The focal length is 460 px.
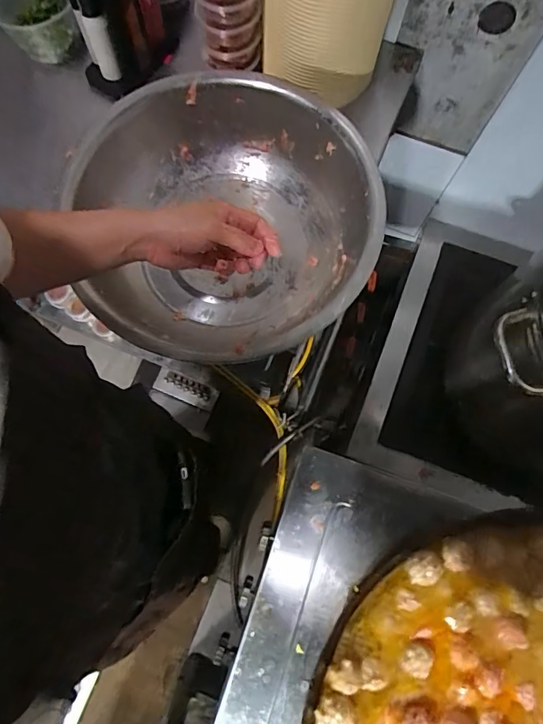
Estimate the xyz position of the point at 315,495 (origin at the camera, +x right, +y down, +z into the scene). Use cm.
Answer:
(6.1, 18.7, 65.1)

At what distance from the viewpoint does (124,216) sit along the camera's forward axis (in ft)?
1.334

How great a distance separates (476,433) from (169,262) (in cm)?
69.1

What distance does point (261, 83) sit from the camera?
0.580m

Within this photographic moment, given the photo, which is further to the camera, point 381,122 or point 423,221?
point 423,221

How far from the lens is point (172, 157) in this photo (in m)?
0.637

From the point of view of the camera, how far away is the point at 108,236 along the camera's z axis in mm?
413

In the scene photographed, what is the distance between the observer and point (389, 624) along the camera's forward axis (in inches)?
18.42

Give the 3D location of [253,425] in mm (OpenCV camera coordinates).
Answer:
(-52, 174, 1272)

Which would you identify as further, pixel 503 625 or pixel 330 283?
pixel 330 283

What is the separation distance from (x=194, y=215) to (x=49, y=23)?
0.522 metres

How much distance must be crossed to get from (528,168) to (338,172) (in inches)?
18.73

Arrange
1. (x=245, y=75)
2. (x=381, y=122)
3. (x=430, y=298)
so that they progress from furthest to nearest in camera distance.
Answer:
(x=430, y=298) > (x=381, y=122) > (x=245, y=75)

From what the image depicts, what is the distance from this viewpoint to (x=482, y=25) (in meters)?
0.676

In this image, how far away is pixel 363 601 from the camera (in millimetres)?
474

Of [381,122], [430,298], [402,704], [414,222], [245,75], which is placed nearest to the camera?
[402,704]

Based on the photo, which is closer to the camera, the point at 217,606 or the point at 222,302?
the point at 222,302

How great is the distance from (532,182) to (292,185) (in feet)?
1.704

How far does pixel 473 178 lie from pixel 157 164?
62.6cm

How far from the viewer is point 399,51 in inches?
28.82

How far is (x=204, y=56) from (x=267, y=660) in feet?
2.737

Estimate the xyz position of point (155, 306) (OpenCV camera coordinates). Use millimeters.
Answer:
(-154, -74, 604)

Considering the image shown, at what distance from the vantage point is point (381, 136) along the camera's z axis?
2.682 ft
